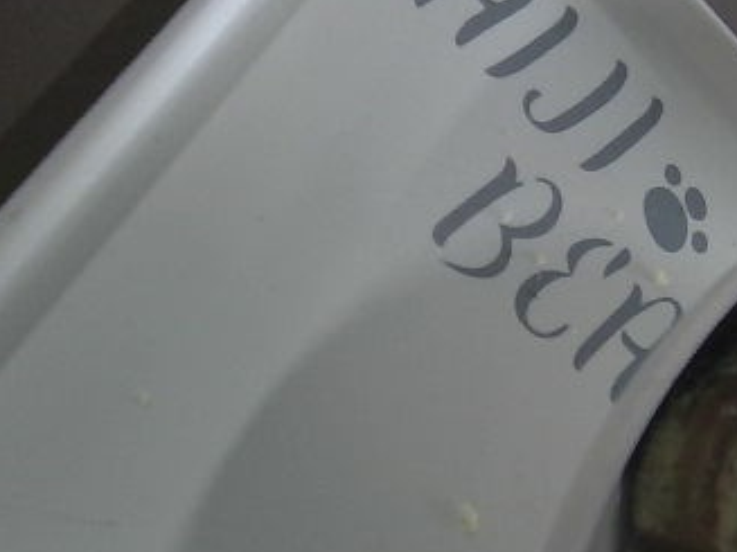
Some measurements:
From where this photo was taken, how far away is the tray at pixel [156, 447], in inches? 6.7 inches
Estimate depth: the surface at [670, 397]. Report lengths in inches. 6.5 inches
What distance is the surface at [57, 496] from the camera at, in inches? 6.4 inches
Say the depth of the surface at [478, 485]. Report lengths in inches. 7.8 inches
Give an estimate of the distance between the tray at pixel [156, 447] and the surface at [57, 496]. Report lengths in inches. 0.7 inches
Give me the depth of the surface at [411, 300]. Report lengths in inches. 7.7 inches
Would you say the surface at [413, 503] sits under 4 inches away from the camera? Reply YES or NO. NO
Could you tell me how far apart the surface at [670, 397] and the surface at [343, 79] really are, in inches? 3.3 inches
